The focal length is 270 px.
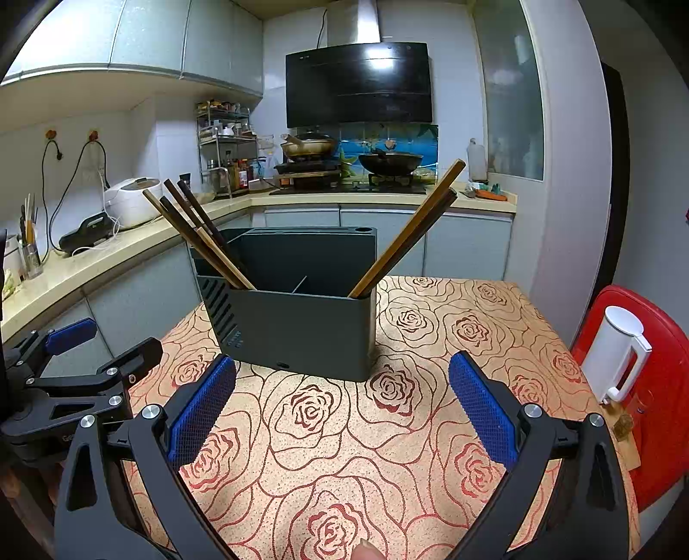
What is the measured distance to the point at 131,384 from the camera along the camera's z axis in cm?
10.0

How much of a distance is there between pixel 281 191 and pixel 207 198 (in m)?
0.407

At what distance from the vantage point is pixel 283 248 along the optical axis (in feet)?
0.957

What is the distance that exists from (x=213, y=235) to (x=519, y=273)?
1038mm

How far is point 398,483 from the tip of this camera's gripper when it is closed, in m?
0.153

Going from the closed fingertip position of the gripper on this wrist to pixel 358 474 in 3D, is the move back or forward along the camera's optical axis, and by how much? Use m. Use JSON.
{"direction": "forward", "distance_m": 0.061}

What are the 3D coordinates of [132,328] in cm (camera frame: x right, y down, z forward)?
(-62.5, 13.7, 60.1)

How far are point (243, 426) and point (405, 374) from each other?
0.197 m

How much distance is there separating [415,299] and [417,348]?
13.7cm

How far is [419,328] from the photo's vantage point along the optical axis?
0.387 metres

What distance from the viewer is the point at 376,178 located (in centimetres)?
129.8

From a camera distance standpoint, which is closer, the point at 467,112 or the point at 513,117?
the point at 513,117

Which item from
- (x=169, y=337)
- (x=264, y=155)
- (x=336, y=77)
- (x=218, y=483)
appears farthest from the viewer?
(x=264, y=155)

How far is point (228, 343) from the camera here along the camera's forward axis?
32.7cm

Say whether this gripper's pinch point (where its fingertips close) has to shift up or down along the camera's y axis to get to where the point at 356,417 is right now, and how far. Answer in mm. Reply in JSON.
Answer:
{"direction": "down", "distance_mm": 104}

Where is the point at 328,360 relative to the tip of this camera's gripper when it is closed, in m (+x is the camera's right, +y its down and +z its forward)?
(-0.017, 0.052, 0.163)

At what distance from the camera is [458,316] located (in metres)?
0.408

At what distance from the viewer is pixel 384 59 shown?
1075 millimetres

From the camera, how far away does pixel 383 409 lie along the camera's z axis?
259 mm

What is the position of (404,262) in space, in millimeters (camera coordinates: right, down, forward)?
(269, -88, 1134)

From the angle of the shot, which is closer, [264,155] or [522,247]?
[522,247]

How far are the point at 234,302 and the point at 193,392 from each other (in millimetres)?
226

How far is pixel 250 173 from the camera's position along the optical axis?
1.452 m

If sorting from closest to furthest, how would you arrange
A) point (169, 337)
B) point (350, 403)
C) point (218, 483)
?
point (218, 483) < point (350, 403) < point (169, 337)

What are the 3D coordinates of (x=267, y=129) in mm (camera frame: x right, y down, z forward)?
(-503, -1027, 1515)

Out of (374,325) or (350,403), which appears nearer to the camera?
(350,403)

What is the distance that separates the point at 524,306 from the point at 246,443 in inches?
19.62
